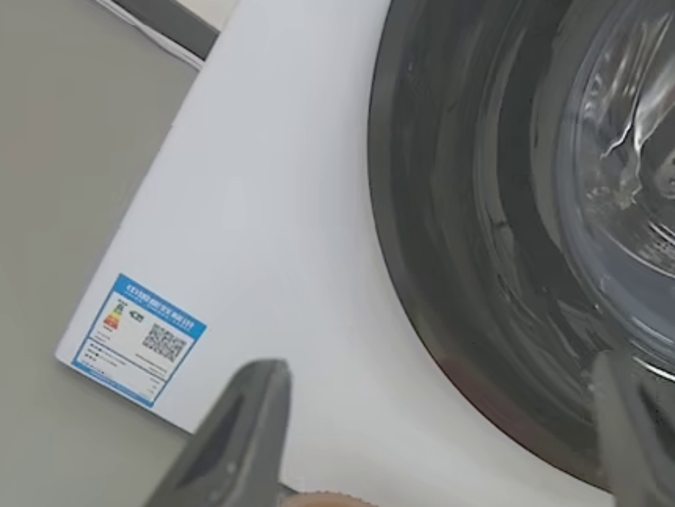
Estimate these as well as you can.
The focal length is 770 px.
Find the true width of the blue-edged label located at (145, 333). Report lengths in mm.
roughly 64 millimetres
